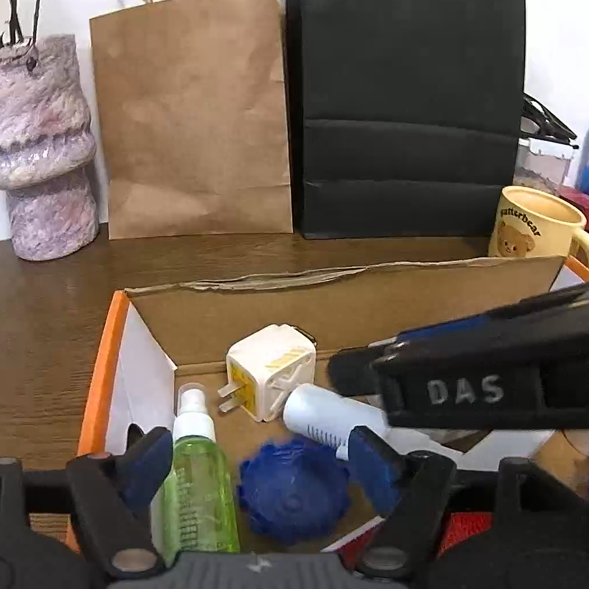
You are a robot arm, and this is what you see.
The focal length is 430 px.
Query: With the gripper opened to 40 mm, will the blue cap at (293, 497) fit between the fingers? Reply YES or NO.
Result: NO
